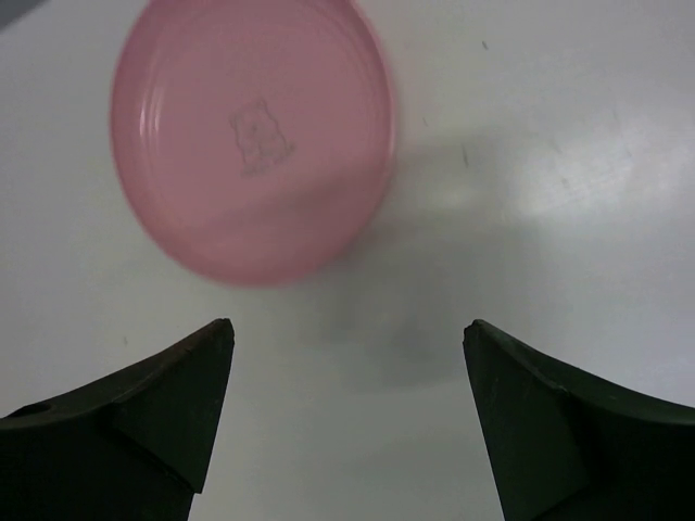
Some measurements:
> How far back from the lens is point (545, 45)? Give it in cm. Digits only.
23.0
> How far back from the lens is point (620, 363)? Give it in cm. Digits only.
24.2
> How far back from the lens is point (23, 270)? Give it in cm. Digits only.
37.3
